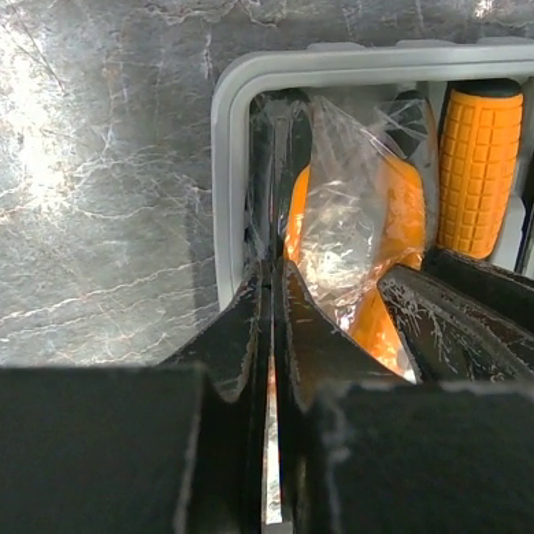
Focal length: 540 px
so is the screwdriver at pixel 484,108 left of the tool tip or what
No
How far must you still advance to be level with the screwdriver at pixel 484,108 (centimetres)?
3.3
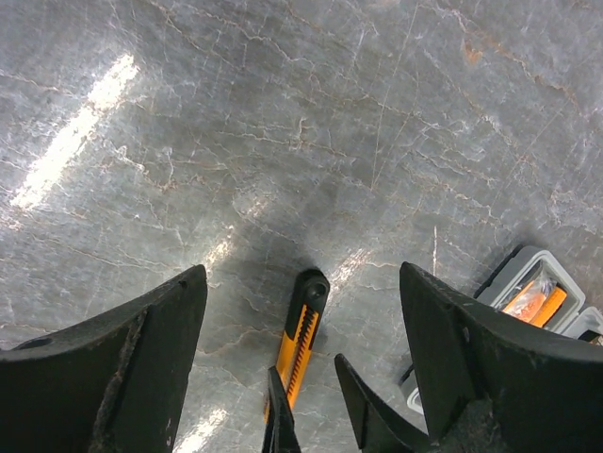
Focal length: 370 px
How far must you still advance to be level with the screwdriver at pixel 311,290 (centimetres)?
6.3
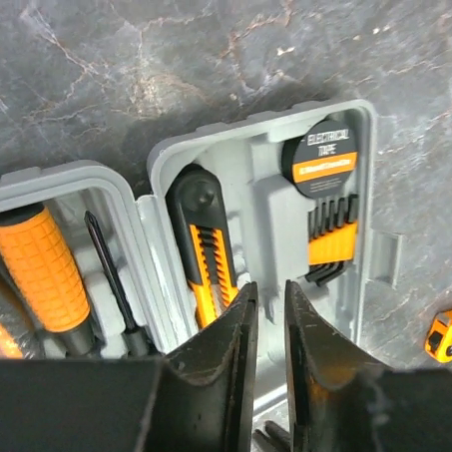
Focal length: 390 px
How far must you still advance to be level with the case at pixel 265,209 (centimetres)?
6.2
